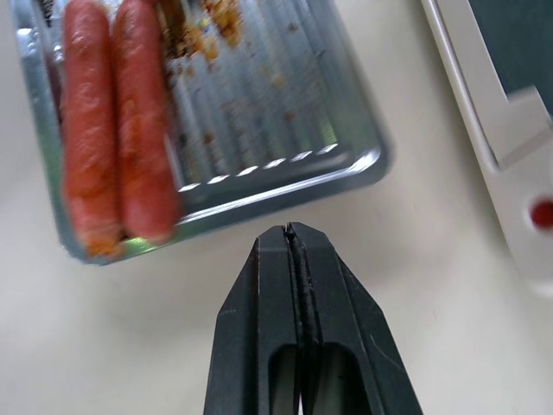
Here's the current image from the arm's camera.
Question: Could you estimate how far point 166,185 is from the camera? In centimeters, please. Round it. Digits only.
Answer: 13

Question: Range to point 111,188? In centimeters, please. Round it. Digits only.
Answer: 12

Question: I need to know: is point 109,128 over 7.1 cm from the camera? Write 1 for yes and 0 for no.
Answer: 1

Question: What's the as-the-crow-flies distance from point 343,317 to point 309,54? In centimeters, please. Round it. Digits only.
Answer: 15

